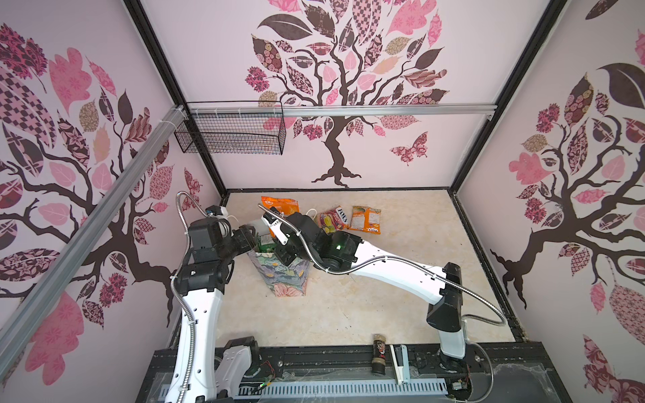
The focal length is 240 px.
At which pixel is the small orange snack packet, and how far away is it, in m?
(369, 219), 1.080 m
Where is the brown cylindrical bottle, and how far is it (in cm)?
(378, 361), 73.3 cm
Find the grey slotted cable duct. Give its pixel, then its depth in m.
(331, 388), 0.713 m
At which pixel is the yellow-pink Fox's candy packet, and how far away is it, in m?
(333, 220), 1.064 m
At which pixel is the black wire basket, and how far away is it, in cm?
(221, 126), 96.1 cm
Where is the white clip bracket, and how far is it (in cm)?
(403, 375), 70.9 cm
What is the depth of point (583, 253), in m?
0.652
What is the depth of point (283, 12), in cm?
71.6
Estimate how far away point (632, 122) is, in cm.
54.5
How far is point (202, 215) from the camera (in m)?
0.594
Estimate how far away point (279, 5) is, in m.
0.705
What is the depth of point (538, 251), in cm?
79.3
